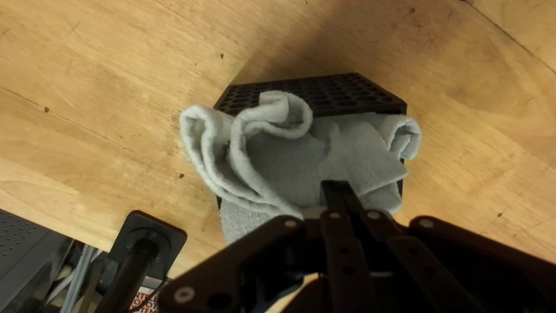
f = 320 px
Q: The cloth at <282, 169> is how far from the surface at <511, 181>?
A: ~0.346 metres
Q: i need the depth for the surface at <511, 181>
A: ~0.380 metres
Q: If you stretched a string from the surface at <329, 208> straight to the surface at <317, 294>, how long would it be?
A: ~0.054 metres
Q: From the surface at <349, 233>, how far is the surface at <158, 238>?
A: ~0.335 metres
